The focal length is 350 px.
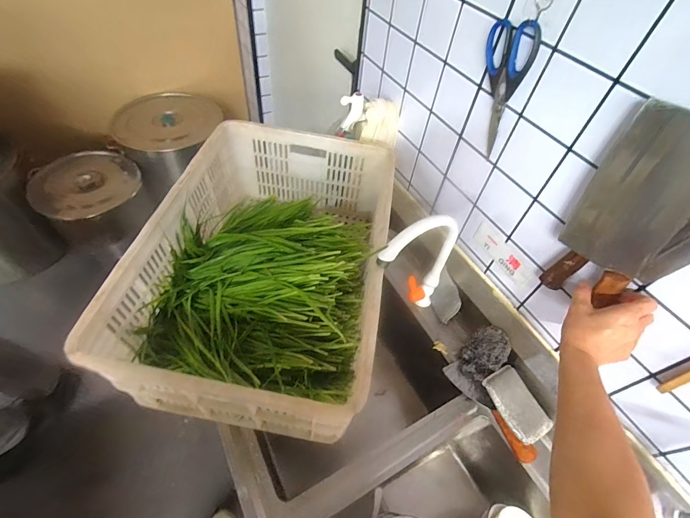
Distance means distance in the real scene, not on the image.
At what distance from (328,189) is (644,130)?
0.67 metres

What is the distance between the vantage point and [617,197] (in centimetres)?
46.9

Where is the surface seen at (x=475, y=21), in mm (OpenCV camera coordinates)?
(228, -417, 607)

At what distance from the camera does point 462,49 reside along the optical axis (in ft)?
2.13

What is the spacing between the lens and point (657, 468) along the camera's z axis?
1.822ft

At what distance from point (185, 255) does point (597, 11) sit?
30.69 inches

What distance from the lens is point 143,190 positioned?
184.7 centimetres

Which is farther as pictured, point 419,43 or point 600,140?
point 419,43

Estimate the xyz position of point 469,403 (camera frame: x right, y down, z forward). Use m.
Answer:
(0.251, 0.292, 0.698)

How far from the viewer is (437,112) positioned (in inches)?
29.67

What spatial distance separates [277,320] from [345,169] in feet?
1.56

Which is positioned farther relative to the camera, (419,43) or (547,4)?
(419,43)

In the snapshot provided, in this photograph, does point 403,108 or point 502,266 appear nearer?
point 502,266

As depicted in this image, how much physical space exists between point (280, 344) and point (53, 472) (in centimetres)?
124.0

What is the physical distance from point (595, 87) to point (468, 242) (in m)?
0.37

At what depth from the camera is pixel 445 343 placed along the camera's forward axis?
0.80 metres

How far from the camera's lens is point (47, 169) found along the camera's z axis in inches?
57.99

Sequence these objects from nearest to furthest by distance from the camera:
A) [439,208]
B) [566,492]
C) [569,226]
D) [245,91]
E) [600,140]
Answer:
[566,492] < [600,140] < [569,226] < [439,208] < [245,91]

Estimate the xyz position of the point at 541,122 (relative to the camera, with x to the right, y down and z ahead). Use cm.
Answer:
(31.4, -21.9, 55.5)

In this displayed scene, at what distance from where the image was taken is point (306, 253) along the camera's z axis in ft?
2.14

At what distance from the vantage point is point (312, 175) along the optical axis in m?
0.93

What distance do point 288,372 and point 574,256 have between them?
1.643 ft

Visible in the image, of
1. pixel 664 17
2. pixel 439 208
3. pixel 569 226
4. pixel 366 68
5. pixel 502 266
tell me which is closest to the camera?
pixel 664 17
